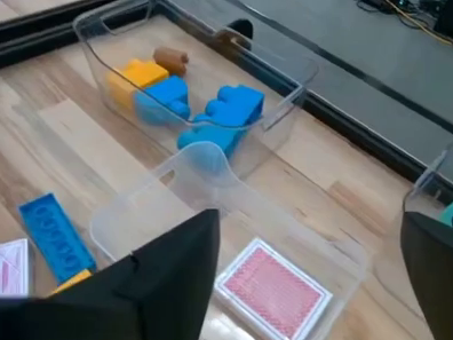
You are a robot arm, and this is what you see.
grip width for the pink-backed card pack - 96mm.
